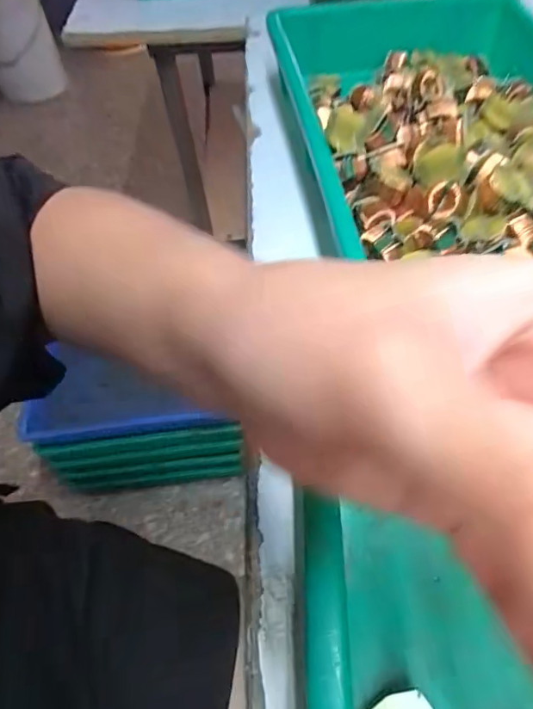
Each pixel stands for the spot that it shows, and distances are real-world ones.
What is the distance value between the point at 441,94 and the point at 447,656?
0.393 meters

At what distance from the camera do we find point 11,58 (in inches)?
77.68

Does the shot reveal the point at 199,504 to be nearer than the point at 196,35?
No

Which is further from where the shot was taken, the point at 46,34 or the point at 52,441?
the point at 46,34

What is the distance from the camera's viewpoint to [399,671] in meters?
0.201

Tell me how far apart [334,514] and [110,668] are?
0.251 m

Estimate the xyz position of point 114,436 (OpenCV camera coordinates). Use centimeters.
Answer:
(-25.3, 14.3, 86.1)

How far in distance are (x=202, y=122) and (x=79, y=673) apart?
51.85 inches

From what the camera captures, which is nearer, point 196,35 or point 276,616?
point 276,616

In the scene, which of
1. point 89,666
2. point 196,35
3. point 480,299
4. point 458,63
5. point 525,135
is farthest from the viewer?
point 196,35

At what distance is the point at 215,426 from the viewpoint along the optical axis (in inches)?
33.38

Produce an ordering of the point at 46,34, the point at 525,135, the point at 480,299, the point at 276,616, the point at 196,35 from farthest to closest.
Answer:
the point at 46,34 → the point at 196,35 → the point at 525,135 → the point at 276,616 → the point at 480,299

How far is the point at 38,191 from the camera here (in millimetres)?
256

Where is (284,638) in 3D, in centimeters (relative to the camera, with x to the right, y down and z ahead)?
(0.9, 13.0, 22.0)

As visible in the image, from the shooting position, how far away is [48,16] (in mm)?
1840

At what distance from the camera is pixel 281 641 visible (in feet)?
0.720

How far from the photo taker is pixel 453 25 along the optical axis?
501mm

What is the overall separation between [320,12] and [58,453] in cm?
76.4

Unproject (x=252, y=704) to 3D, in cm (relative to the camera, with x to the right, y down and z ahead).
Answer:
(-0.5, 15.1, 20.7)

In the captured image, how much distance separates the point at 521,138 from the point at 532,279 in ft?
1.076

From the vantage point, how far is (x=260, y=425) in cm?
10.8

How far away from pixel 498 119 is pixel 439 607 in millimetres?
359

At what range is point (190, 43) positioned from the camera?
2.179 feet
